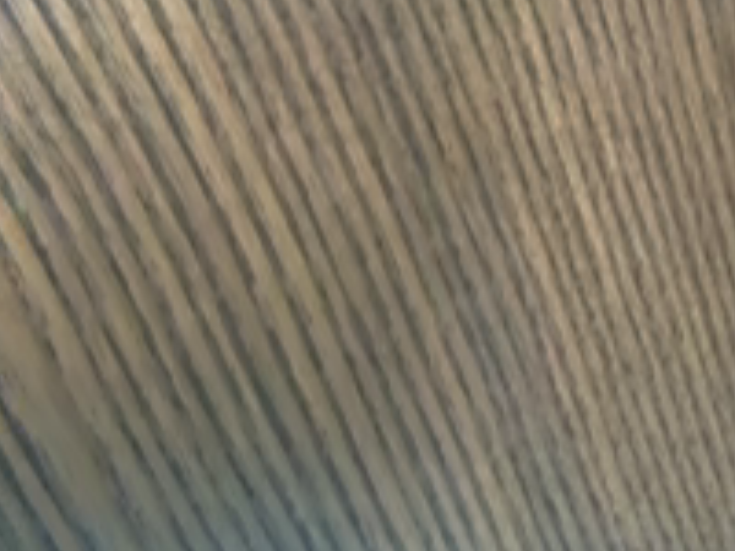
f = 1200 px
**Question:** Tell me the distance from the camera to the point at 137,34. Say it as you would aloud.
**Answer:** eleven centimetres

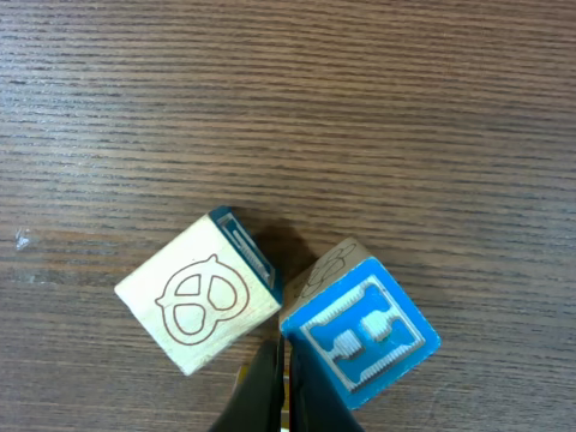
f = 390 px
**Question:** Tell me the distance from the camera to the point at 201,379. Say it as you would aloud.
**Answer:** thirteen centimetres

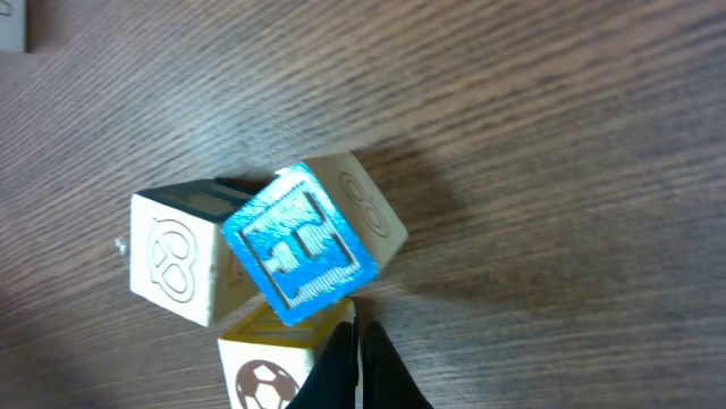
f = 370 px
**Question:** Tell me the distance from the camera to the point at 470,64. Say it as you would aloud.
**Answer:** nine centimetres

